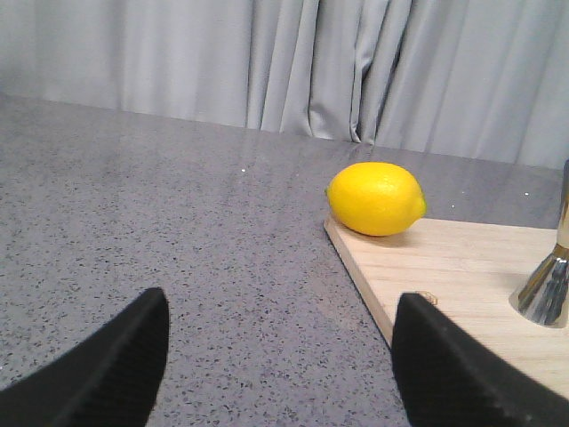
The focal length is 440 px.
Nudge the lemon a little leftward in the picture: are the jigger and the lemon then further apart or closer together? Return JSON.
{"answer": "further apart"}
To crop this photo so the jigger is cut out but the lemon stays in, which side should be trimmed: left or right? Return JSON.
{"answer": "right"}
